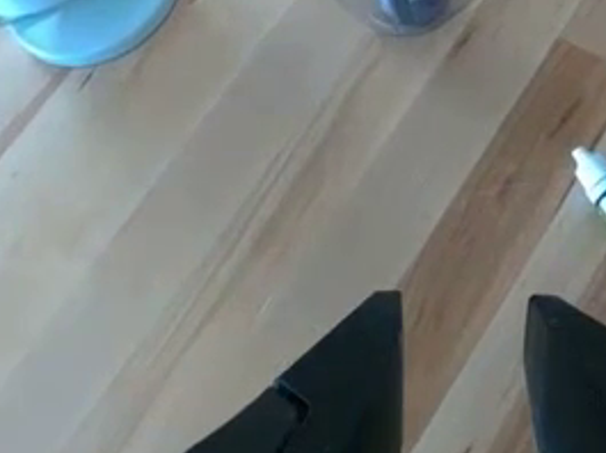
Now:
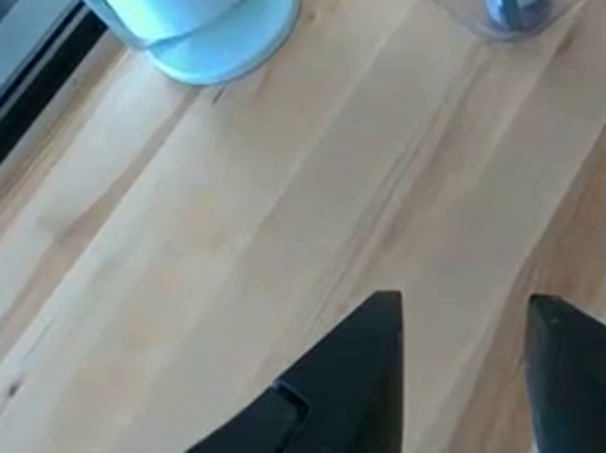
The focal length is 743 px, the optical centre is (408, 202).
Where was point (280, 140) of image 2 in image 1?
[150, 132]
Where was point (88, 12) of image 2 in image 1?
out of view
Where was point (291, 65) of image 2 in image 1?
[168, 49]
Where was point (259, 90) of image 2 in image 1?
[132, 75]
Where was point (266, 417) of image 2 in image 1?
on the gripper
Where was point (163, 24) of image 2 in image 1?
out of view
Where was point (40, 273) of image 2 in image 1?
out of view
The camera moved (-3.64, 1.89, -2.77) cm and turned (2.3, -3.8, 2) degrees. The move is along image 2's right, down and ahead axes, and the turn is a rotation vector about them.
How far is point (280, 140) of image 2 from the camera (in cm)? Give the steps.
Same point in image 1: (150, 132)
Lens distortion: small
Corrected for the turn = (150, 132) rotated by (-2.3, 3.8, -2) degrees = (203, 171)
Disparity in x = 203 - 280 = -77 px
Pixels from centre = 203 - 408 = -205 px
Depth = (focal length * move right - pixels from centre * move ahead) / disparity = (743 * (-3.64) - (-205) * (-2.77)) / (-77) = (-2704.52 - 567.85) / (-77) = -3272.37 / (-77) = 42.5 cm
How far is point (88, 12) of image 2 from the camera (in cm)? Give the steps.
Same point in image 1: out of view, so can't triangulate
Depth: about 47.4 cm
